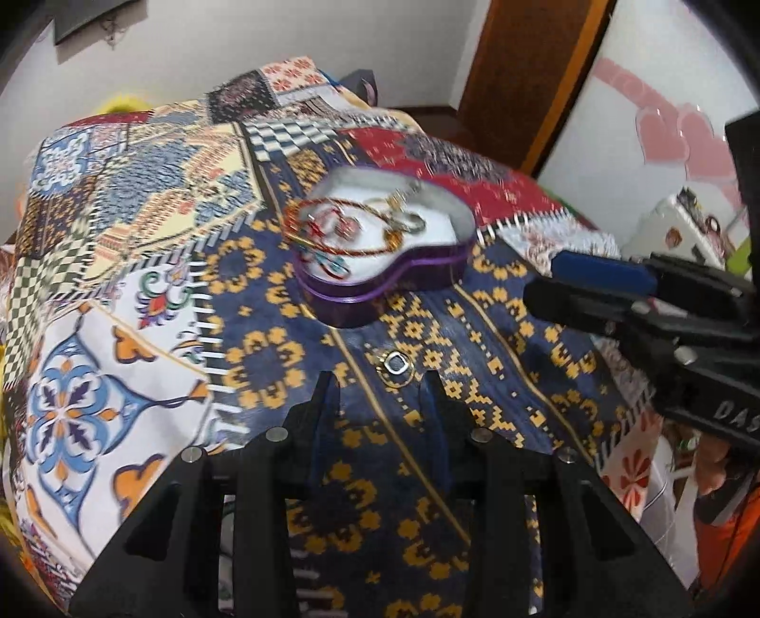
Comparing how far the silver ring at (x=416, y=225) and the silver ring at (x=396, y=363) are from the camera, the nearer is the silver ring at (x=396, y=363).
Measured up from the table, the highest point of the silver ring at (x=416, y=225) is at 1.7 cm.
